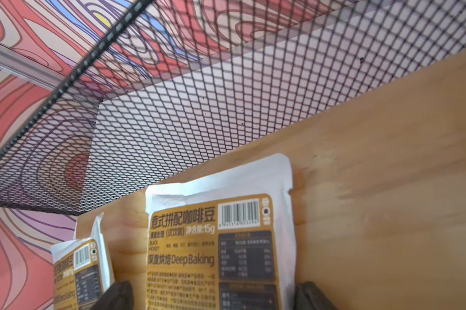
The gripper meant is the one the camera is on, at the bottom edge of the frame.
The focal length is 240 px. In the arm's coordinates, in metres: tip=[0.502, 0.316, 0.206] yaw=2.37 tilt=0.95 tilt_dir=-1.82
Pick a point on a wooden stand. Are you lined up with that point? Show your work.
Wooden stand: pixel (429, 192)
Going straight down, the gripper lands at: (224, 295)
Offset right in the image ≈ 0.074 m
Offset up in the image ≈ 0.036 m
Image right, in the arm's axes = (cos(yaw), sin(yaw)) = (cos(2.37), sin(2.37)) = (-0.717, 0.697)
Image up, in the arm's axes = (-sin(yaw), cos(yaw)) = (-0.697, -0.717)
Move = offset right × image right + offset up × image up = 0.074 × (-0.717, 0.697) + 0.036 × (-0.697, -0.717) = (-0.078, 0.026) m
New position = tip + move = (0.502, 0.316) + (-0.078, 0.026) = (0.424, 0.342) m
Distance to move = √((-0.078)² + 0.026²) = 0.082 m
Lined up (within 0.02 m)? 0.082 ≥ 0.02, so no
